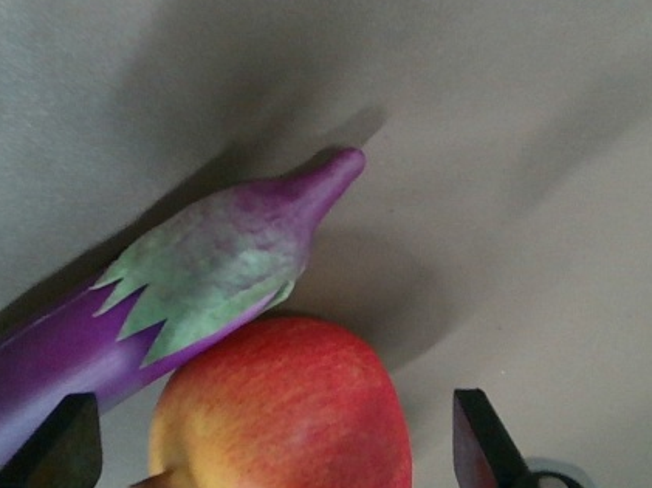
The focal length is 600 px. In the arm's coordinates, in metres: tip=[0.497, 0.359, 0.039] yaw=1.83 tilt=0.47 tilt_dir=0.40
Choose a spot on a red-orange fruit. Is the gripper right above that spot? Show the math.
Red-orange fruit: pixel (284, 436)
Where the gripper would land: (277, 401)
Error right in the image ~ 0.001 m
Error up in the image ~ -0.001 m
Image right, in the arm's axes = (cos(yaw), sin(yaw)) = (cos(1.83), sin(1.83)) = (-0.256, 0.967)
Image up, in the arm's axes = (-sin(yaw), cos(yaw)) = (-0.967, -0.256)
Move = error right * image right + error up * image up = 0.001 * (-0.256, 0.967) + (-0.001) * (-0.967, -0.256) = (0.001, 0.001) m
Goal = tip + move = (0.497, 0.359) + (0.001, 0.001) = (0.498, 0.360) m
Distance to move = sqrt(0.001**2 + 0.001**2) = 0.001 m
Lined up (within 0.02 m)? 0.001 < 0.02, so yes
